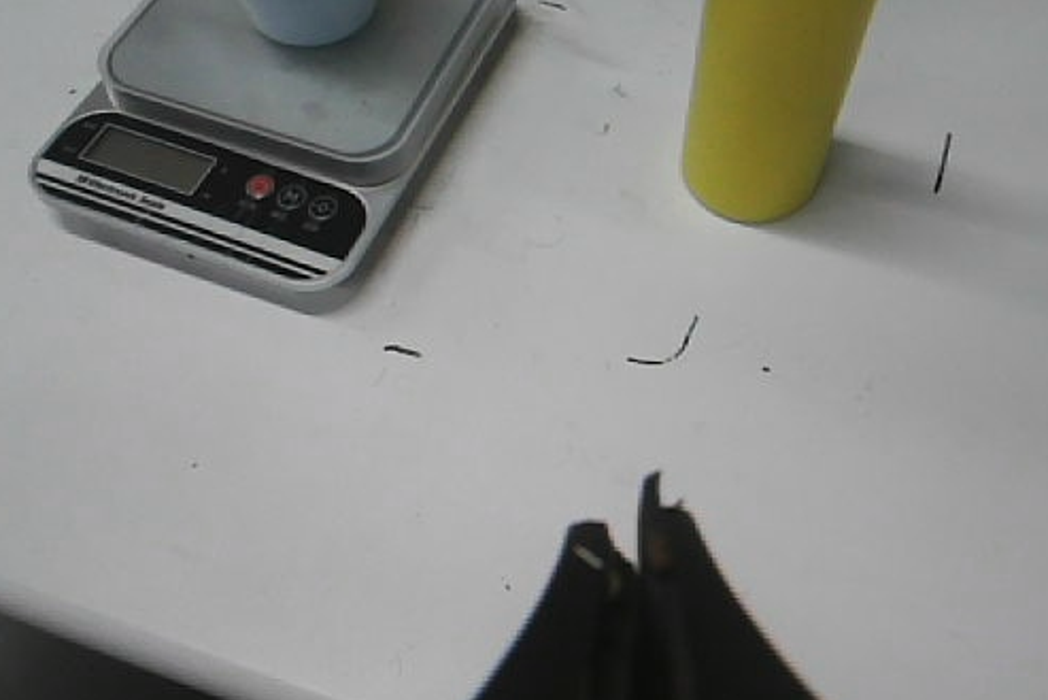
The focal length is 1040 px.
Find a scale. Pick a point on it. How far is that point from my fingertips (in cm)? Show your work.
Where the fingertips would meet: at (641, 599), depth ≈ 11.7 cm
Scale: at (254, 164), depth ≈ 44.3 cm
Forward = object depth - fingertip depth = 44.3 - 11.7 = 32.6 cm
Right of the fingertips ≈ -15.5 cm
Down from the fingertips ≈ -9.4 cm
Total distance = √(forward² + right² + down²) = √(32.6² + (-15.5)² + (-9.4)²) = 37.3 cm
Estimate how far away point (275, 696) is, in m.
0.353
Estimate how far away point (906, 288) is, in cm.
45.3
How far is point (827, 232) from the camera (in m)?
0.467
